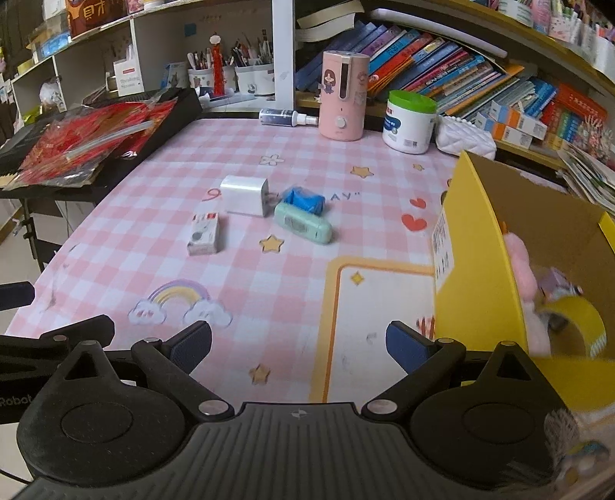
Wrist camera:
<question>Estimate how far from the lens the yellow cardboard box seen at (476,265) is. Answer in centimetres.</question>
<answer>I'd estimate 18 centimetres.</answer>
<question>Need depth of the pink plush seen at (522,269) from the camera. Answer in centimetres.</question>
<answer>It's roughly 22 centimetres from the lens.</answer>
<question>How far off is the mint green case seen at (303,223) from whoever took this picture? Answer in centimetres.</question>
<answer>That's 30 centimetres.</answer>
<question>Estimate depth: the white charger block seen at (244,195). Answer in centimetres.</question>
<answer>It's about 32 centimetres away.</answer>
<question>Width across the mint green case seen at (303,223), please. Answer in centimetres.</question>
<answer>About 3 centimetres.</answer>
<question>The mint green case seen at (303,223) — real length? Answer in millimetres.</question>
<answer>About 71 millimetres.</answer>
